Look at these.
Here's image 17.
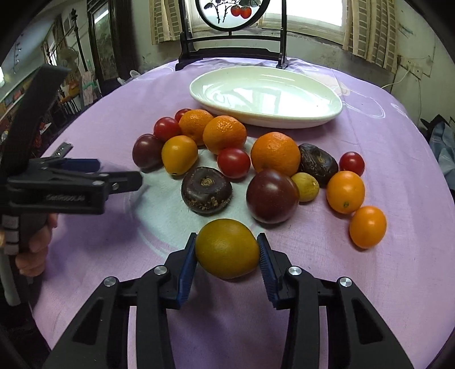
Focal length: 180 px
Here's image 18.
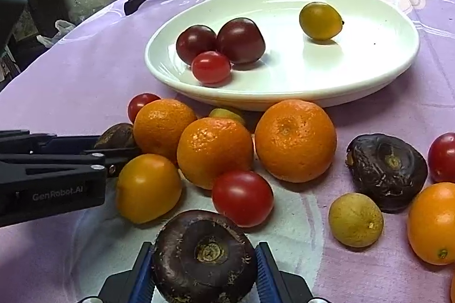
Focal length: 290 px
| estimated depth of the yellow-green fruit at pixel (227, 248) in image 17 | 3.7 inches |
